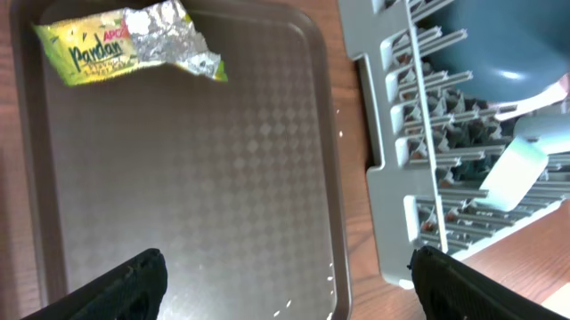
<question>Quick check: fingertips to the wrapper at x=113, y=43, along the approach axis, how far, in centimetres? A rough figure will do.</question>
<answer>21 cm</answer>
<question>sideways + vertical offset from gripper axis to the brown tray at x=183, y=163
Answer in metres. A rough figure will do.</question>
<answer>0.10 m to the left and 0.06 m down</answer>
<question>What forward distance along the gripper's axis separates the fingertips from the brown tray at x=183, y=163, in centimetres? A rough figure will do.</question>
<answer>19 cm</answer>
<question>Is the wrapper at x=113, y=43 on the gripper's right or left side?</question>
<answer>Left</answer>
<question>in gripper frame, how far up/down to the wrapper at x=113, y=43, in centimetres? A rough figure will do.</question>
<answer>5 cm up</answer>
